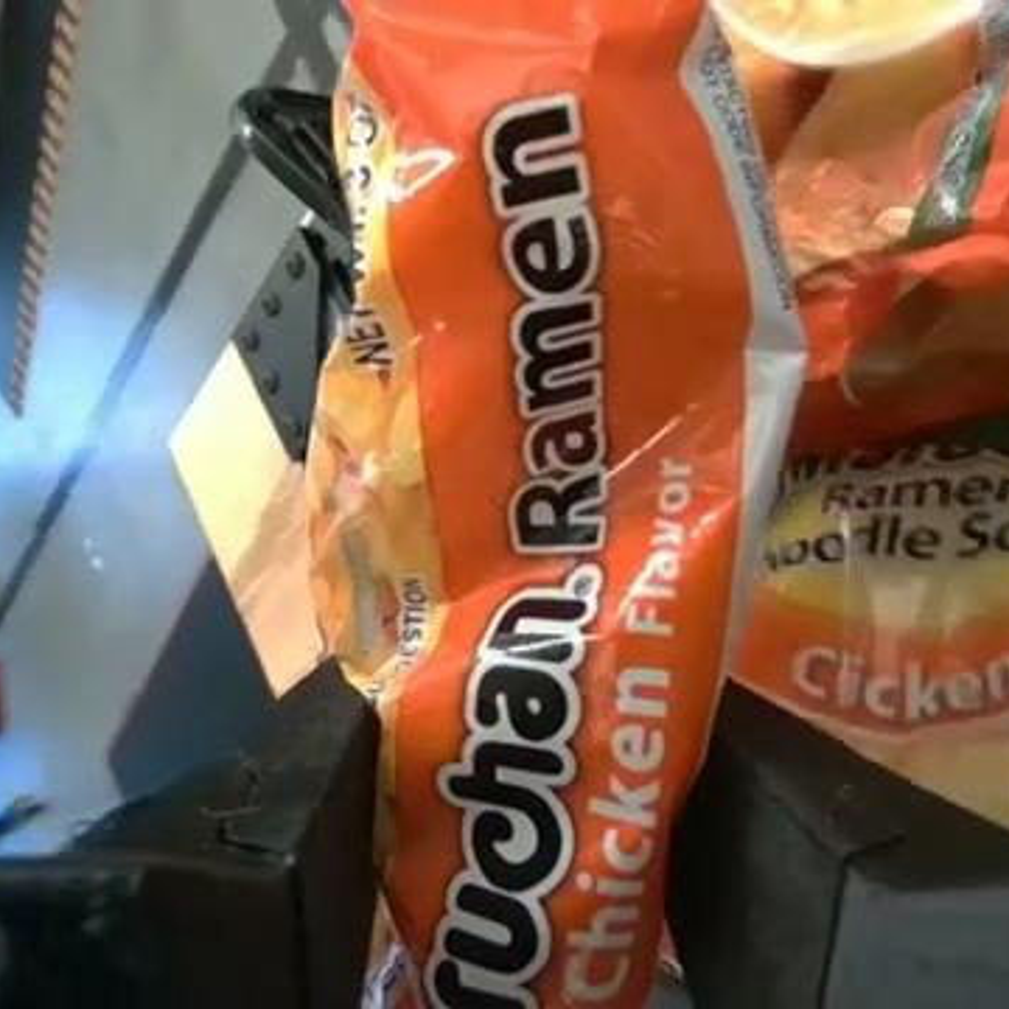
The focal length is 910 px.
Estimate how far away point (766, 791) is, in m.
0.069
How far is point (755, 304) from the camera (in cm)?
7.5
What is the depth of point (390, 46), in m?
0.077
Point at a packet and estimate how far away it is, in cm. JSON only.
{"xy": [564, 365], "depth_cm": 7.6}
